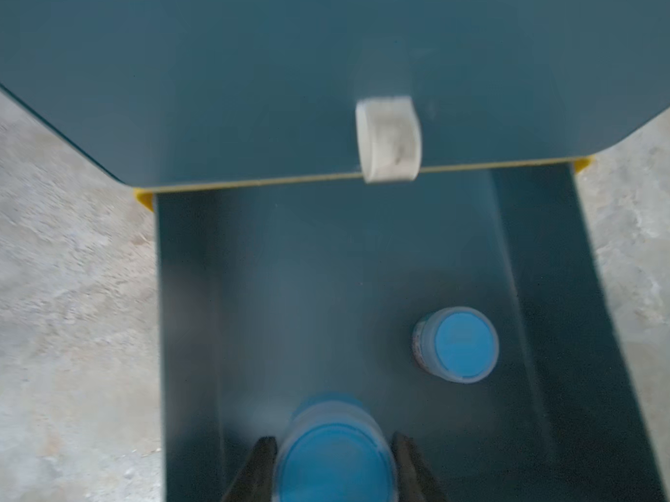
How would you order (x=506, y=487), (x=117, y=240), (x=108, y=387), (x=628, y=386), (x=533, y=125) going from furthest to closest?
1. (x=117, y=240)
2. (x=108, y=387)
3. (x=506, y=487)
4. (x=628, y=386)
5. (x=533, y=125)

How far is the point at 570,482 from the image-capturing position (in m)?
0.159

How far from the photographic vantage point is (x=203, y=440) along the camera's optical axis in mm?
158

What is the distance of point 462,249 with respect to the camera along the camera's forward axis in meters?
0.202

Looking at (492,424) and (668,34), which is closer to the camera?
(668,34)

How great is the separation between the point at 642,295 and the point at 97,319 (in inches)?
13.05

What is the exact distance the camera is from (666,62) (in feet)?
0.287

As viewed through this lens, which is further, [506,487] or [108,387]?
[108,387]

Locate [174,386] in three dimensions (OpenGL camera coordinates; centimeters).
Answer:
(-6.8, -5.4, -13.7)

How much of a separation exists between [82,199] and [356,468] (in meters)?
0.231

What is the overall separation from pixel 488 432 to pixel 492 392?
0.020 metres

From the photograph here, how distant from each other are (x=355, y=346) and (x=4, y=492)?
202mm

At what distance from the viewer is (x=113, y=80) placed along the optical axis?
0.080 metres

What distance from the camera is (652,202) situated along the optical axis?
215 mm

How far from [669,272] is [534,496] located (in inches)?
6.19

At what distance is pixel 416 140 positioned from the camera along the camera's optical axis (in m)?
0.085

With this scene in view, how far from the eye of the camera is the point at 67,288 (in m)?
0.198

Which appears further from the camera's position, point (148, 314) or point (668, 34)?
point (148, 314)

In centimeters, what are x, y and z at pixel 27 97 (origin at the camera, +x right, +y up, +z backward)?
(-7.7, 3.6, -8.2)

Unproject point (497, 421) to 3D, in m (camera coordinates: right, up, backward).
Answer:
(0.090, -0.089, -0.180)

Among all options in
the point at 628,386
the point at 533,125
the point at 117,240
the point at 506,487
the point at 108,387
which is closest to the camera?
the point at 533,125

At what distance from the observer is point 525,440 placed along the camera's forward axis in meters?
0.178
